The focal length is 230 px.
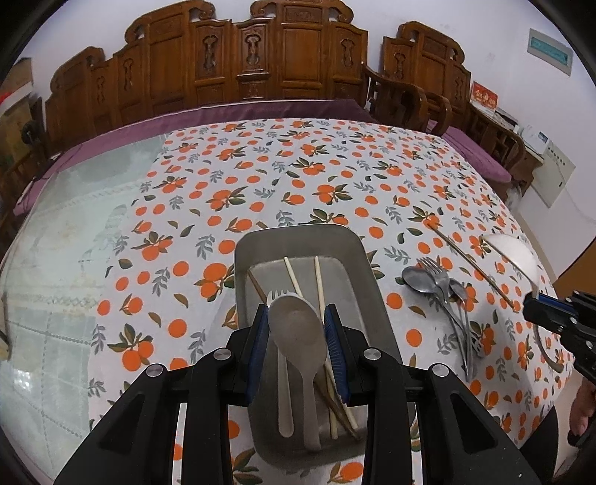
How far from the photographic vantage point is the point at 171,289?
0.234m

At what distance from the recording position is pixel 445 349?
0.681 feet

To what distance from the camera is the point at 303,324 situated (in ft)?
0.430

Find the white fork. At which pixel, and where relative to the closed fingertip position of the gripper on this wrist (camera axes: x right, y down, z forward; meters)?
(285,398), offset (-0.011, 0.092, 0.043)

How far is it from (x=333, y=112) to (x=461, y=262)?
0.879 meters

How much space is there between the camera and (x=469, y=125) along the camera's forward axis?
3.389ft

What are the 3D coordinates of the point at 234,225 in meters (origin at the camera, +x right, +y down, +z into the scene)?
(-0.084, -0.038, 0.295)

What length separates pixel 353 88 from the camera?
0.970 m

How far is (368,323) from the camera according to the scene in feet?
0.701

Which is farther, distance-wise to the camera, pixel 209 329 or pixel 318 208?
pixel 318 208

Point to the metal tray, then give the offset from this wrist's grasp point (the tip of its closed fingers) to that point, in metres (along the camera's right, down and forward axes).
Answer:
[298,233], offset (0.001, -0.056, 0.105)

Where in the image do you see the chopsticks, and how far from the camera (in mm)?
[319, 284], 245 mm

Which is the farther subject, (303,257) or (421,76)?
(421,76)

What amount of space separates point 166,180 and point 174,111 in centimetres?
92.6

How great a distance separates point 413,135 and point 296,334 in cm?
68.1

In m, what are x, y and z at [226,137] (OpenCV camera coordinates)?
(-0.162, -0.265, 0.453)

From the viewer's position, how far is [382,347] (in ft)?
0.604

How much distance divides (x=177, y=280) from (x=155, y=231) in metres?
0.100

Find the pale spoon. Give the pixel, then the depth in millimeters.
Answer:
(298, 336), 130 millimeters

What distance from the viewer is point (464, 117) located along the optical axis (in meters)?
1.043

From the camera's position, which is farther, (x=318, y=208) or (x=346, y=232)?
(x=318, y=208)
